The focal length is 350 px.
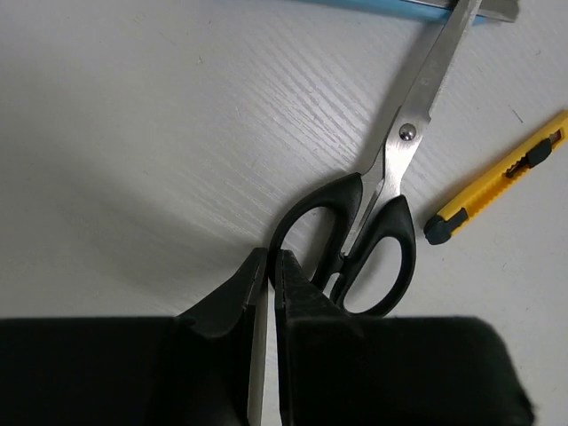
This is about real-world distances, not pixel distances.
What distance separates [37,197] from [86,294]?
41 millimetres

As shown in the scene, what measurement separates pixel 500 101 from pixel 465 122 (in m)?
0.022

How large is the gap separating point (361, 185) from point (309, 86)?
4.6 cm

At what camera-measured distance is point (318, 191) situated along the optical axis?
0.147 metres

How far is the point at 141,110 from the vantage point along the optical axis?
0.125 m

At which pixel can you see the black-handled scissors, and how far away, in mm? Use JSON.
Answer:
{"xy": [406, 134], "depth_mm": 150}

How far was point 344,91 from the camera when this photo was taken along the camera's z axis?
0.143 m

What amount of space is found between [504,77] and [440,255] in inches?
3.56

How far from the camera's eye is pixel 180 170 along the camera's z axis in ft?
0.438

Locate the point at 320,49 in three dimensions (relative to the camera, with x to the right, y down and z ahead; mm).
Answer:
(13, -66, 136)

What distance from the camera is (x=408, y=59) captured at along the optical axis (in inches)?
5.75

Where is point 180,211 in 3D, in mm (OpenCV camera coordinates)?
(-42, -3, 137)

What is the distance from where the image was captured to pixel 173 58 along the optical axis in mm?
123

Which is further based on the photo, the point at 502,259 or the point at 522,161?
the point at 502,259

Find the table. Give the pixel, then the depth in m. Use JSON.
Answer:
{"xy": [133, 90], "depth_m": 0.122}

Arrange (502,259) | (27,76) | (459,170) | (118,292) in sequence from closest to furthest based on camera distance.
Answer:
(27,76)
(118,292)
(459,170)
(502,259)

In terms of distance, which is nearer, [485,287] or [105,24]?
[105,24]

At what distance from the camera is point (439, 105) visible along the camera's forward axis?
15.7cm

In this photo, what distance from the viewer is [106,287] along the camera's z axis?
0.450 ft
